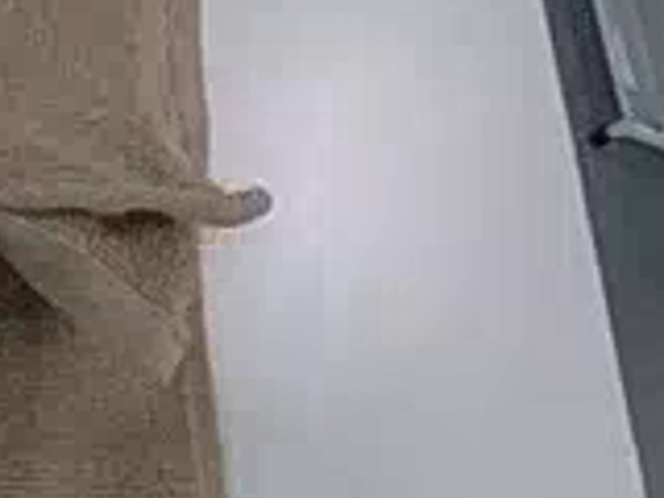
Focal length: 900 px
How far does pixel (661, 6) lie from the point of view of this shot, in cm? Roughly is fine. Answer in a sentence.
In this image, the depth of pixel (661, 6) is roughly 225 cm.
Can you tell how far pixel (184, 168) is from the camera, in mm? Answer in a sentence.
The camera is separated from pixel (184, 168) by 273 mm.
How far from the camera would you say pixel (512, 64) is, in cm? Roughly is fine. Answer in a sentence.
From where the picture was taken, pixel (512, 64) is about 44 cm away.
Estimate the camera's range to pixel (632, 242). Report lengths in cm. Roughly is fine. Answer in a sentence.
The camera sees pixel (632, 242) at a depth of 189 cm.
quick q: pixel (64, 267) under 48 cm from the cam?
yes
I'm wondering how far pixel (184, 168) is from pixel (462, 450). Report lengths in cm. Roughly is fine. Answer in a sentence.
The estimated distance from pixel (184, 168) to pixel (462, 450) is 14 cm.
